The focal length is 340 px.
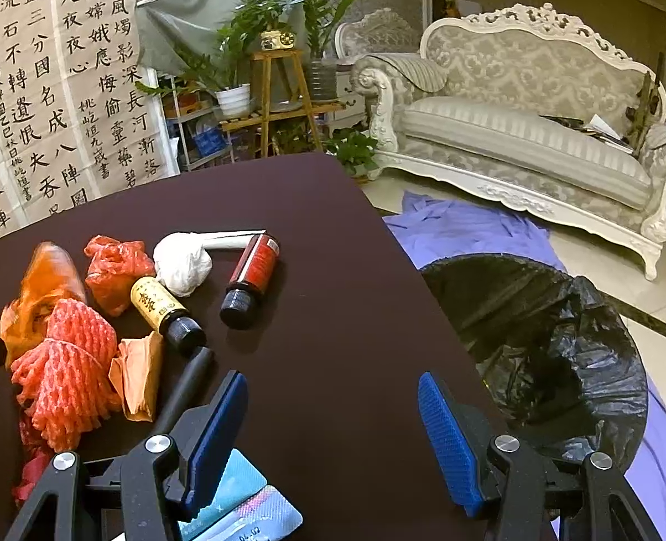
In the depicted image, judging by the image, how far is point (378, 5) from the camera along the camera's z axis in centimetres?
288.9

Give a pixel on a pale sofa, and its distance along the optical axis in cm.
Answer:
(527,134), 121.9 cm

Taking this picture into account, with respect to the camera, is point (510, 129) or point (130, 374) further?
point (510, 129)

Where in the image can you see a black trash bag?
(544,344)

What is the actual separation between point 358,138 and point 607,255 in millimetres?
1341

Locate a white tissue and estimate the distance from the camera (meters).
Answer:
(181,261), 0.204 meters

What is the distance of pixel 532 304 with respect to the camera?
13.49 inches

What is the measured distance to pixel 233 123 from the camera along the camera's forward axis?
1261mm

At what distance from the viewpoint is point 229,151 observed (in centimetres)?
163.6

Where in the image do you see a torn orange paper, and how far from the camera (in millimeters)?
[140, 372], 148 millimeters

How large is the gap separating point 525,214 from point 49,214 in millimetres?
1978

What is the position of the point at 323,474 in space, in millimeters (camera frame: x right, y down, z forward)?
(-4, 85, 125)

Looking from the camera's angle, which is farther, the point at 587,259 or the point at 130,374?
the point at 587,259

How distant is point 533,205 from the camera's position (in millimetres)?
1353

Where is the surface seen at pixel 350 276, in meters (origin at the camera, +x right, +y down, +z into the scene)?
(0.012, 0.004, 0.226)

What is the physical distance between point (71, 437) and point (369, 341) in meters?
0.17

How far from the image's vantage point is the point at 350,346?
180 millimetres

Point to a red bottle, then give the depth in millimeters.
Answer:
(250, 278), 199 millimeters

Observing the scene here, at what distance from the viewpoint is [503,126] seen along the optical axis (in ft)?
4.18

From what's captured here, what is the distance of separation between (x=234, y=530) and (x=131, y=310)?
0.541 feet

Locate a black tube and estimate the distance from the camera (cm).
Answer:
(187, 383), 15.5 cm

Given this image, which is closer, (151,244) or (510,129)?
(151,244)

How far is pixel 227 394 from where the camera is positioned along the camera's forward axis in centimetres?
9.3
